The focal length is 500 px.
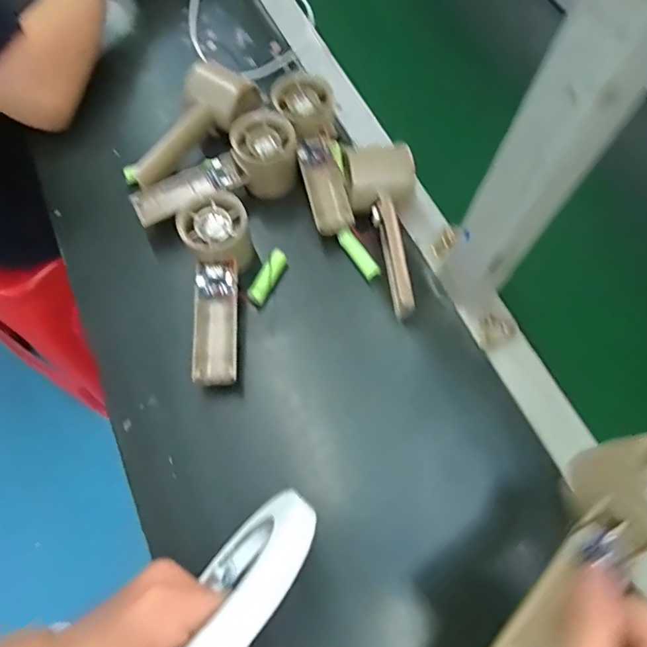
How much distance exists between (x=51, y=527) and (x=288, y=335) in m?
1.186

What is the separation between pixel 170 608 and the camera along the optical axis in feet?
0.802

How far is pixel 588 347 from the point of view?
0.473 metres

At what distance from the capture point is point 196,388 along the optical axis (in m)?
0.426

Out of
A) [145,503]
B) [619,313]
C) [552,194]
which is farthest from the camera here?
[619,313]

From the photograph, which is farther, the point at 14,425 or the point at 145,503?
the point at 14,425

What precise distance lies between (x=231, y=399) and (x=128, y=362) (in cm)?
9.4

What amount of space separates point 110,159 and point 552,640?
55.6 cm

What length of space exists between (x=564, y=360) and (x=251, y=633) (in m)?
0.375

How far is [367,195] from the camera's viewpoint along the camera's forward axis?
44.1 cm

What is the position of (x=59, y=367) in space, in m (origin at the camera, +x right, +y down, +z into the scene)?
(-0.504, 0.084, 0.952)

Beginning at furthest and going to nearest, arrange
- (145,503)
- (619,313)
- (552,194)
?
(619,313)
(145,503)
(552,194)

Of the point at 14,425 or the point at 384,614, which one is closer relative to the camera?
the point at 384,614

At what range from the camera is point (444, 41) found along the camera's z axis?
27.79 inches

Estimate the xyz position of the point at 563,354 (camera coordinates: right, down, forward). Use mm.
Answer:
(229, 30, 477)

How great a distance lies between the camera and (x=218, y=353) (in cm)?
40.6

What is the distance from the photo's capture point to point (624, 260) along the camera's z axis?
0.464 metres

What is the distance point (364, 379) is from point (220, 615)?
0.263 m

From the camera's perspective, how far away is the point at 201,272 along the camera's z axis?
41.8 cm

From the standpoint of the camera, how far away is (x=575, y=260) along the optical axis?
476mm

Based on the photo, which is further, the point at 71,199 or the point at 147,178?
the point at 71,199

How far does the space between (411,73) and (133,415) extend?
0.614 meters

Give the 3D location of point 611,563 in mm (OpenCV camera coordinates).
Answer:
(145, 121, 252)
